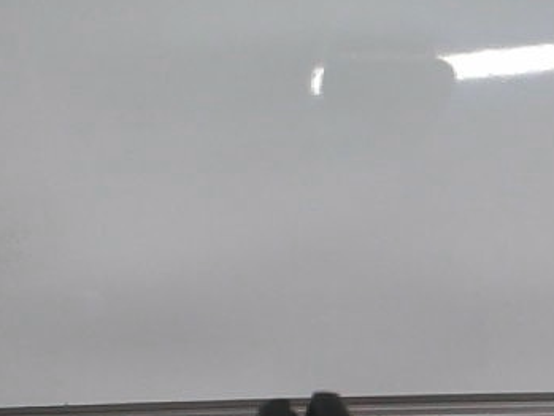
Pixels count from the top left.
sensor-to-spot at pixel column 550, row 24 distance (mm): 226
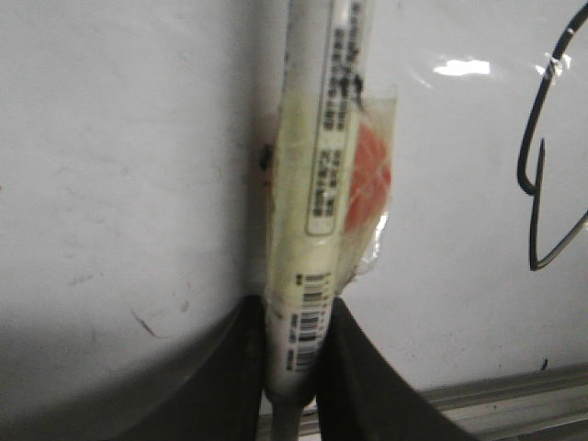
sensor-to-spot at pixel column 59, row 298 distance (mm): 103
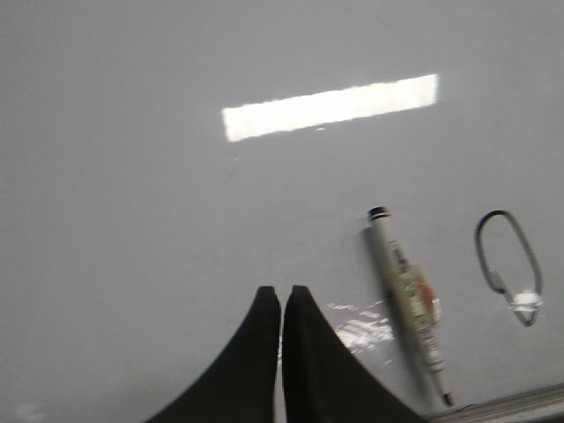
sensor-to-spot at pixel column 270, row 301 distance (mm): 102
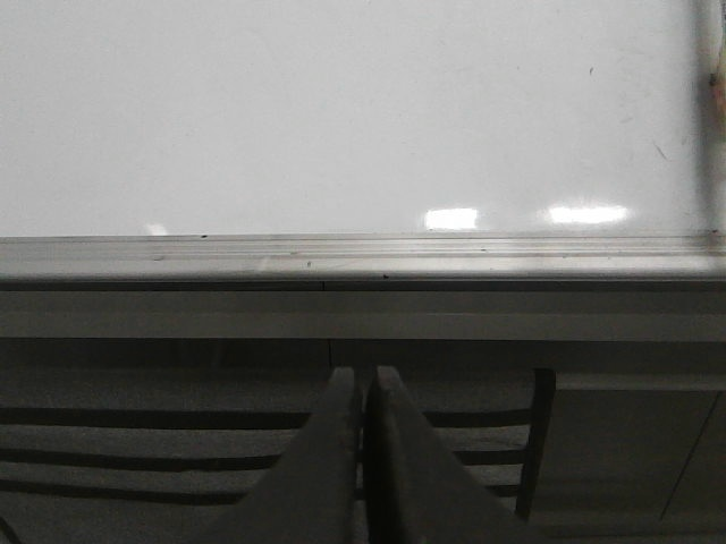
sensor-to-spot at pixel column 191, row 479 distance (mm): 396
